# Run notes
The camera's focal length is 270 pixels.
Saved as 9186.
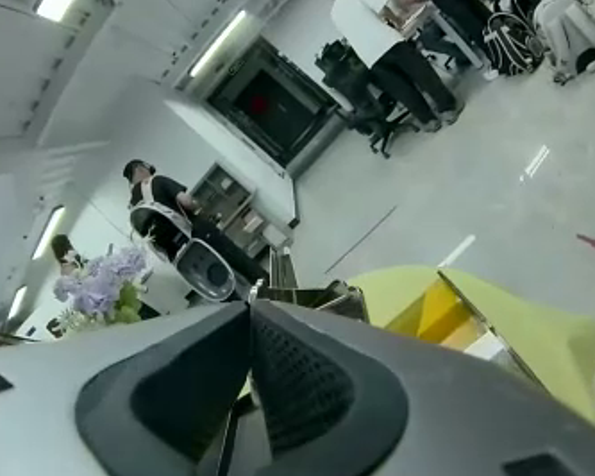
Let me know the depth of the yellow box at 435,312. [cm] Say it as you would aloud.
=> thirty centimetres
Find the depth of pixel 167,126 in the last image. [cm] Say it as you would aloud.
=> two hundred ninety-eight centimetres
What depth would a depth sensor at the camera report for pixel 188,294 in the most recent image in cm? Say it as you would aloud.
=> three hundred ninety-two centimetres
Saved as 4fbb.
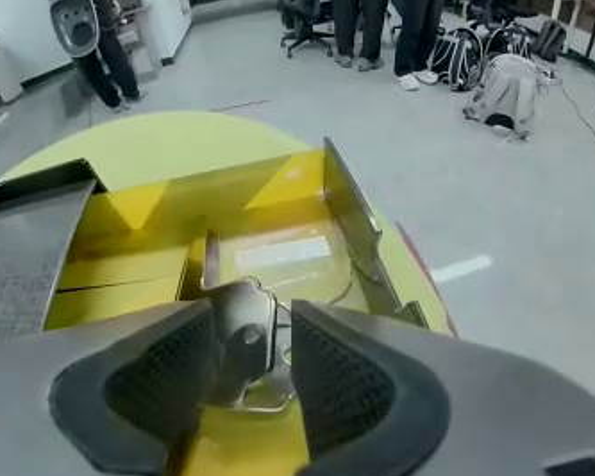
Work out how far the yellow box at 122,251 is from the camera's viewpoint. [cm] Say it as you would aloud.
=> nineteen centimetres
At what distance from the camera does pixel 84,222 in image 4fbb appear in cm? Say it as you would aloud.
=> eighteen centimetres
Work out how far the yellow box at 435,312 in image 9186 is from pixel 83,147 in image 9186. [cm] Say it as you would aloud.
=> three hundred seventy-five centimetres
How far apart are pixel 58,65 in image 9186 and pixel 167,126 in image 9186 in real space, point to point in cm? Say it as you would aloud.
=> one hundred fifty-six centimetres
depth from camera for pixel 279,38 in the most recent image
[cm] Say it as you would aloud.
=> two hundred fifty-six centimetres
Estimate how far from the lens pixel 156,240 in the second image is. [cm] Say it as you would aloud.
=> nineteen centimetres
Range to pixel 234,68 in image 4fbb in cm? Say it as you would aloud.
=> two hundred thirteen centimetres
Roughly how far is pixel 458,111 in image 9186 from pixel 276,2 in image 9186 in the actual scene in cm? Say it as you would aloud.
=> three hundred eighty-seven centimetres
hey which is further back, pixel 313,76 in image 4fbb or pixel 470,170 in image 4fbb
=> pixel 313,76 in image 4fbb
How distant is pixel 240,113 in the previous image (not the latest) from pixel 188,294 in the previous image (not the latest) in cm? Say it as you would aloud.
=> three hundred twenty-eight centimetres
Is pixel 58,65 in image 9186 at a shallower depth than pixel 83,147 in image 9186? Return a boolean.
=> true
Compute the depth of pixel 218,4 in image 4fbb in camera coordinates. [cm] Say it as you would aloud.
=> three hundred eighty-six centimetres
